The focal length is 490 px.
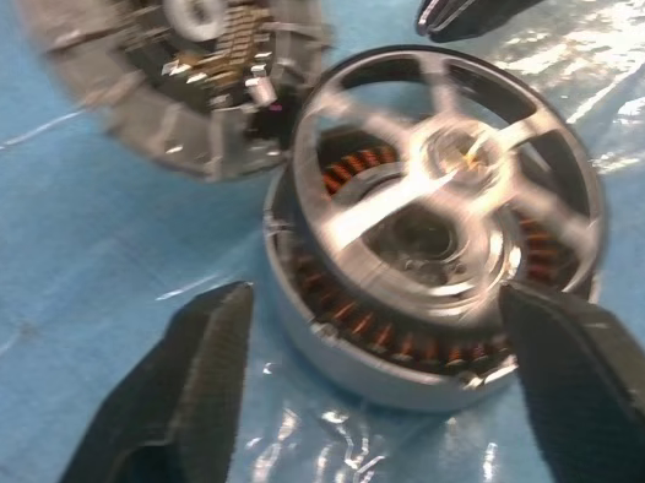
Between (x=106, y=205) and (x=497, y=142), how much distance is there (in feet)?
0.435

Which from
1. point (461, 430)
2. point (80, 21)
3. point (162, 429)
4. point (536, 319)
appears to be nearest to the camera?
point (162, 429)

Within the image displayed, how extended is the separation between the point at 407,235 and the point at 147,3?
0.090 meters

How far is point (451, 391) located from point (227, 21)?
0.115m

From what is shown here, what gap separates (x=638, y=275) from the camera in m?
0.185

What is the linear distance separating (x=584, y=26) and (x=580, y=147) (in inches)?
6.82

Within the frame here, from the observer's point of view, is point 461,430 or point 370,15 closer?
point 461,430

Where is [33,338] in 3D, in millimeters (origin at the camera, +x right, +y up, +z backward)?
(-88, -30, -145)

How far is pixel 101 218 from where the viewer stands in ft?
0.557

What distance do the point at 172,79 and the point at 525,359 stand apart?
10.7cm

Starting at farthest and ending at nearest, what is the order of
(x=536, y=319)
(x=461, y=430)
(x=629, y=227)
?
(x=629, y=227)
(x=461, y=430)
(x=536, y=319)

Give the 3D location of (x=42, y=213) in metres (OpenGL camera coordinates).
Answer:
(-0.098, 0.010, -0.168)

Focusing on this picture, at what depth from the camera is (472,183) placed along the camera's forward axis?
0.128m

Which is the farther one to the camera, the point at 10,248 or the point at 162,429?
the point at 10,248

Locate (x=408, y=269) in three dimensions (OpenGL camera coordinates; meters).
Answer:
(0.022, -0.007, -0.123)

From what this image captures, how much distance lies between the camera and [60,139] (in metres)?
0.186

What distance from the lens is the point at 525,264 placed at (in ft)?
0.418

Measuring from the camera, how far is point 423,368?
0.117 meters

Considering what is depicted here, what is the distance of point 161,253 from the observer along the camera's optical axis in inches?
6.51

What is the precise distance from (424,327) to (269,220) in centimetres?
5.0

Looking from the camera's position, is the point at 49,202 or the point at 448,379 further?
the point at 49,202

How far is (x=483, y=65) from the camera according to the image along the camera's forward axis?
0.142 metres

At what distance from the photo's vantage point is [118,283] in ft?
0.517
